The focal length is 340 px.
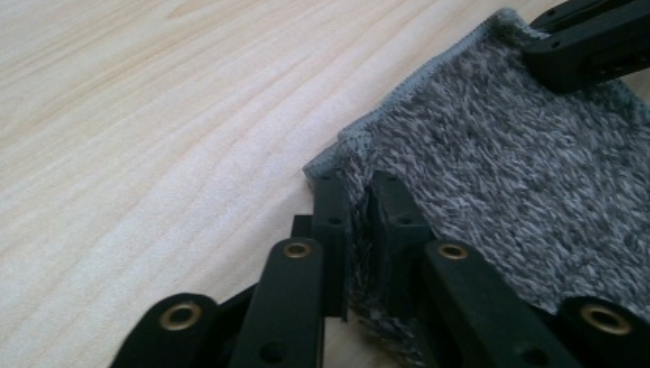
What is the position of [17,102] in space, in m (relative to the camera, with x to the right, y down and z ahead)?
(-0.117, -0.031, 0.128)

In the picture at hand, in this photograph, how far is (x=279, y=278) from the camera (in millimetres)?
62

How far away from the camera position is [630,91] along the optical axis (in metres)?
0.119

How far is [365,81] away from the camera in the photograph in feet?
0.453

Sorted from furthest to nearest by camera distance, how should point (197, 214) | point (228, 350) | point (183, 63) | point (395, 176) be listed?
point (183, 63), point (197, 214), point (395, 176), point (228, 350)

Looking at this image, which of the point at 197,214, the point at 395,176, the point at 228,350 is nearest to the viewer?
the point at 228,350

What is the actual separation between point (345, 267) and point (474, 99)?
0.079 metres

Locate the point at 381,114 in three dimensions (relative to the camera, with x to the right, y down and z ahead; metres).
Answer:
(0.018, -0.023, 0.110)

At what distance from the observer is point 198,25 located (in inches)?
5.76

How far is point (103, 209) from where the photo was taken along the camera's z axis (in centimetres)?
11.4

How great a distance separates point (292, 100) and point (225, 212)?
5.1 cm

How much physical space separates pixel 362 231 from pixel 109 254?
0.081 metres

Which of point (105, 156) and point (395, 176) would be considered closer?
point (395, 176)

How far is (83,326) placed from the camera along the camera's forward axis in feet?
0.329

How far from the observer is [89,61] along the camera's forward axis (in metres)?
0.137

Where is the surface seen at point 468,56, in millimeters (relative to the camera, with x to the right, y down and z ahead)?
(53, -47, 124)

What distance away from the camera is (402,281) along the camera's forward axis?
0.074 meters

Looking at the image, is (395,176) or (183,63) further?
(183,63)

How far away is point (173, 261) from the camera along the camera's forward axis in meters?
0.108

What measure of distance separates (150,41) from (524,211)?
155 mm

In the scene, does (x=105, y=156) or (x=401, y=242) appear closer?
(x=401, y=242)

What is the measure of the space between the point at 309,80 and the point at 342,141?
0.047 meters

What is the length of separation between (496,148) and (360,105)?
52 millimetres
